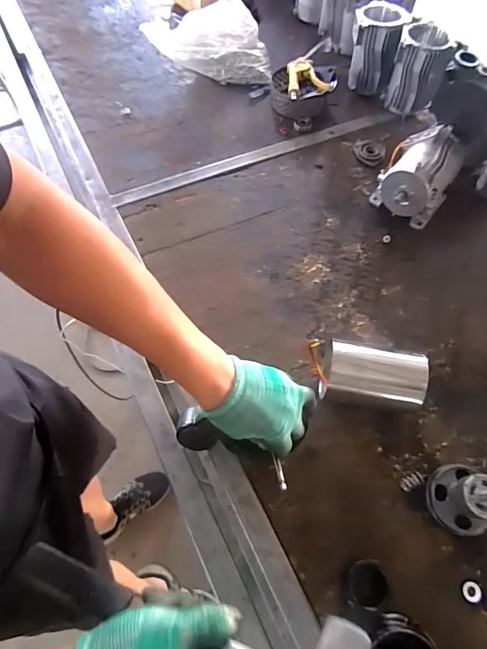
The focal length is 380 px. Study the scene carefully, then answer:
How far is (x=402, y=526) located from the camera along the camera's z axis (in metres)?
0.472

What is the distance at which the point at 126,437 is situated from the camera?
1266 mm

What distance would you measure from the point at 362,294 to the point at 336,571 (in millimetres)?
430

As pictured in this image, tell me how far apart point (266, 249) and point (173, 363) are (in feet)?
1.269

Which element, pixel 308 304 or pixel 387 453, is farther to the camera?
pixel 308 304

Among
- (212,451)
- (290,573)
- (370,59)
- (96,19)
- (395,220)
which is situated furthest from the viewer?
(96,19)

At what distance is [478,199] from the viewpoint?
0.759 meters

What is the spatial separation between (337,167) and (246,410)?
0.623m

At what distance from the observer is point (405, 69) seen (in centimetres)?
82.6

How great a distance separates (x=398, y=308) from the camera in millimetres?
637

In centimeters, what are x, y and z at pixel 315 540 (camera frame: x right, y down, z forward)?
(9.7, 28.8, 46.5)

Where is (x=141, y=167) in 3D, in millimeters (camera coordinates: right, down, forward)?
(-197, -306, 796)

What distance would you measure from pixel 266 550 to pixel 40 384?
405 millimetres

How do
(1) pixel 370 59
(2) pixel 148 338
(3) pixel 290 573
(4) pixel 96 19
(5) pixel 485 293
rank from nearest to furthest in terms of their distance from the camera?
(2) pixel 148 338 < (3) pixel 290 573 < (5) pixel 485 293 < (1) pixel 370 59 < (4) pixel 96 19

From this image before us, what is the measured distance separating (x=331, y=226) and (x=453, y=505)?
510mm

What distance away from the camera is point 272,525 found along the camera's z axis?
1.569ft

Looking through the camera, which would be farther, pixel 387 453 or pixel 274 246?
pixel 274 246

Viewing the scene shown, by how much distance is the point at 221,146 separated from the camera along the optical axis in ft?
2.753

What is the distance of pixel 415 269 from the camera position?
0.672 m

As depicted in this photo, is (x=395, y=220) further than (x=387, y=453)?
Yes

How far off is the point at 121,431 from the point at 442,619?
1068mm

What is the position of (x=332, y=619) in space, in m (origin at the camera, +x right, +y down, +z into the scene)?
(0.069, 0.225, 0.262)

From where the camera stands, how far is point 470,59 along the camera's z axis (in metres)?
0.637
